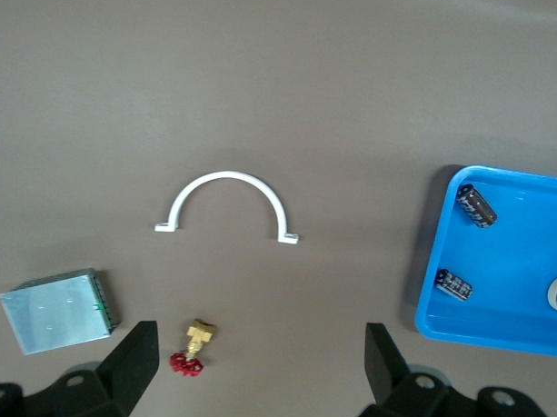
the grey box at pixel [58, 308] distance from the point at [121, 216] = 15 centimetres
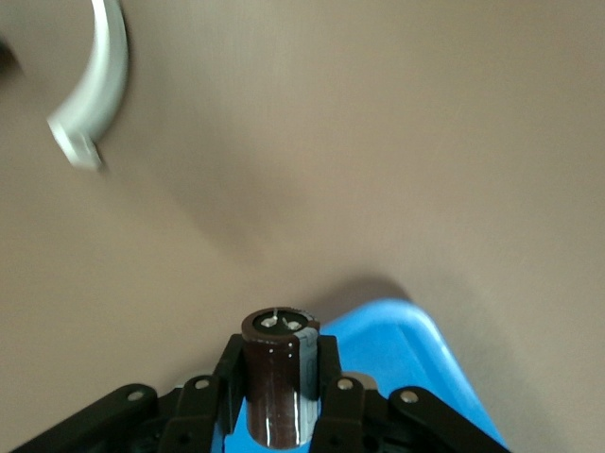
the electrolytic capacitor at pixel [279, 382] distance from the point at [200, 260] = 17 centimetres
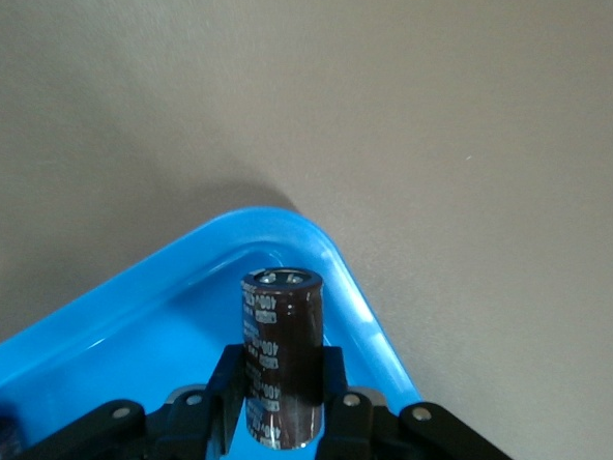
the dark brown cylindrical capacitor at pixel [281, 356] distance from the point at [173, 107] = 11 centimetres
